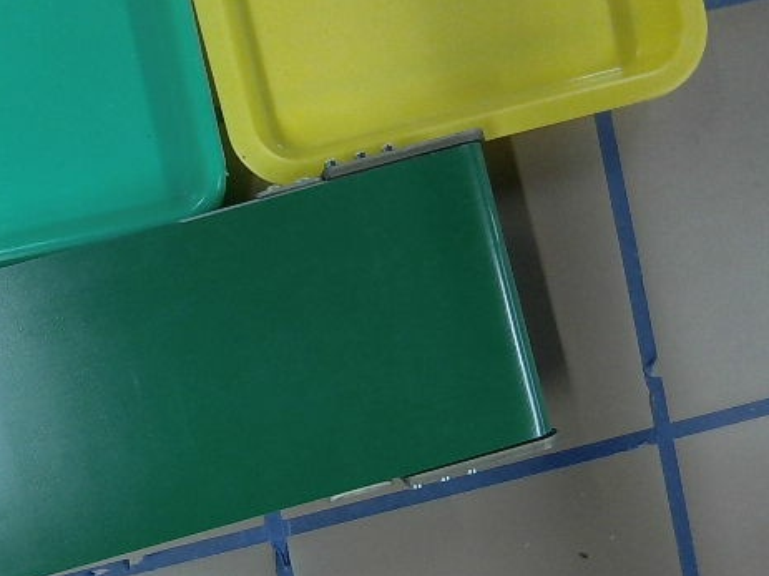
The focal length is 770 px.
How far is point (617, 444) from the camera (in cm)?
46.0
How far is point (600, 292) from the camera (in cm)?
45.1
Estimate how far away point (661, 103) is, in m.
0.444
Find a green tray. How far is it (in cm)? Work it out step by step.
Position in the image: (5, 427)
Edges: (72, 251), (151, 543)
Apparent size = √((151 - 72)² + (543 - 251)²) = 302 px
Physical size ≈ 14.5 cm
Distance = focal length × physical size / apparent size = 770 × 14.5 / 302 = 37.0 cm
